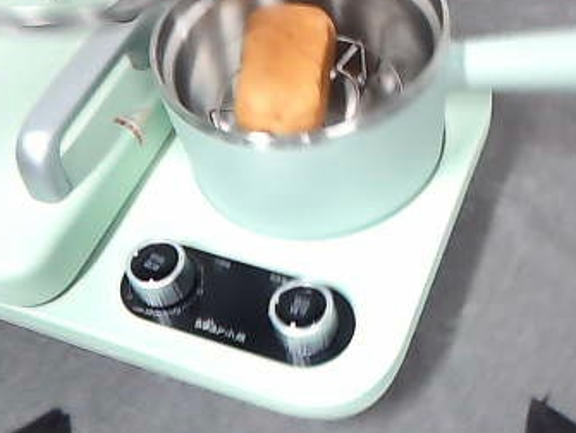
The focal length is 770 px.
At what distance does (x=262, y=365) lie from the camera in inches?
15.27

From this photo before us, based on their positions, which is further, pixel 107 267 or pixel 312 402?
pixel 107 267

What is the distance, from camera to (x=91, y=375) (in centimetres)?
46.4

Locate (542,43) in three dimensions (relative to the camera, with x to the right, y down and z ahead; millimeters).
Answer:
(132, -89, 404)

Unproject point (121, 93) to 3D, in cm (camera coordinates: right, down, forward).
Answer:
(-9.9, -7.3, 46.4)

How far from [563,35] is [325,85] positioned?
0.412 feet

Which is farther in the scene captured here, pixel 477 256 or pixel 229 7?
pixel 477 256

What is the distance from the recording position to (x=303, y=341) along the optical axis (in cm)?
38.1

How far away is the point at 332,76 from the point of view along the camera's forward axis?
0.44 meters

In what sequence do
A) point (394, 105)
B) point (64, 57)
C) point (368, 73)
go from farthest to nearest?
1. point (64, 57)
2. point (368, 73)
3. point (394, 105)

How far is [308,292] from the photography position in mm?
388

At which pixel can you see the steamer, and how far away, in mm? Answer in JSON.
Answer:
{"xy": [301, 172], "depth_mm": 382}

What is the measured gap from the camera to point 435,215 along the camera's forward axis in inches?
16.87

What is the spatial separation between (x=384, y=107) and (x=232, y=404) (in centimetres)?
19.0

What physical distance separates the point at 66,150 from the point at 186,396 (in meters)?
0.15

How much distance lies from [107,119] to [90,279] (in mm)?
94

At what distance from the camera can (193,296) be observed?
418mm

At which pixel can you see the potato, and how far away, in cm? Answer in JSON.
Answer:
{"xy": [284, 69], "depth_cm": 39.7}

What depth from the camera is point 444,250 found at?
1.568 ft
